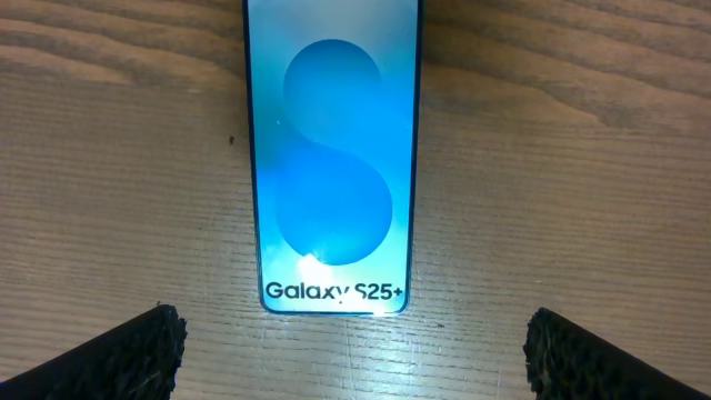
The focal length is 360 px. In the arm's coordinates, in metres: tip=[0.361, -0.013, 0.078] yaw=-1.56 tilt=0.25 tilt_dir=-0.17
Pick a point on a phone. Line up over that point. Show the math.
Phone: pixel (331, 49)
Spot straight below the gripper: (348, 237)
Error right in the picture ≈ -0.007 m
Error up in the picture ≈ 0.084 m
Picture right, in the arm's axes = (cos(yaw), sin(yaw)) = (cos(-1.56), sin(-1.56)) = (0.011, -1.000)
Picture up, in the arm's axes = (-sin(yaw), cos(yaw)) = (1.000, 0.011)
Move = error right * picture right + error up * picture up = -0.007 * (0.011, -1.000) + 0.084 * (1.000, 0.011) = (0.084, 0.008) m
Target = tip + move = (0.361, -0.013) + (0.084, 0.008) = (0.445, -0.005) m
Distance to move = sqrt(0.084^2 + 0.008^2) = 0.084 m
Lined up already (within 0.02 m)? 0.084 >= 0.02, so no
